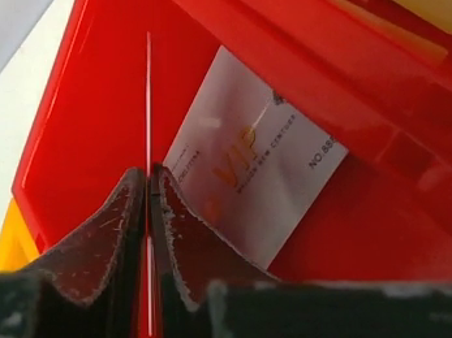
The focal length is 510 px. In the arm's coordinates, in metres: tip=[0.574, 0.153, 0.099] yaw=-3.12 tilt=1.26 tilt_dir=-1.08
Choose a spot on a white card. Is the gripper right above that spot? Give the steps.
White card: at (249, 161)
Spot straight below the gripper: (267, 178)
Offset right in the image ≈ -0.008 m
Offset up in the image ≈ 0.006 m
Image right, in the arm's axes = (cos(yaw), sin(yaw)) = (cos(-3.12), sin(-3.12)) = (-1.000, -0.022)
Image up, in the arm's axes = (-sin(yaw), cos(yaw)) = (0.022, -1.000)
Move = offset right × image right + offset up × image up = -0.008 × (-1.000, -0.022) + 0.006 × (0.022, -1.000) = (0.008, -0.006) m
Target = tip + move = (0.574, 0.153) + (0.008, -0.006) = (0.582, 0.147) m
Distance to move = √(0.008² + (-0.006)²) = 0.010 m
Lined up (within 0.02 m)? 0.010 < 0.02, so yes
